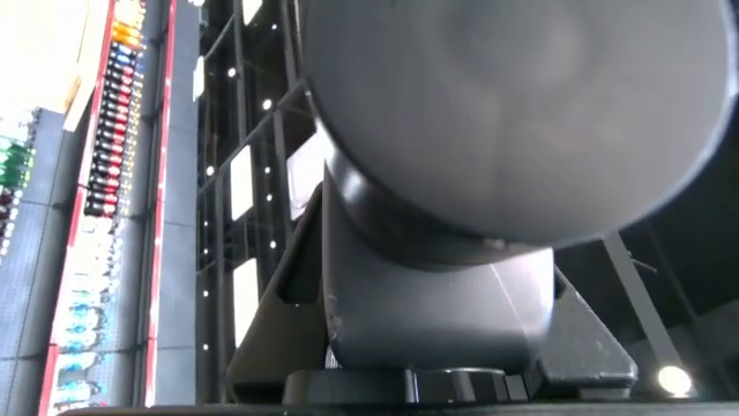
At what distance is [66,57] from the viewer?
0.647 metres

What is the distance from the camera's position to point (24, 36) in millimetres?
606

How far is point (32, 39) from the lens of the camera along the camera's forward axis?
0.613 metres
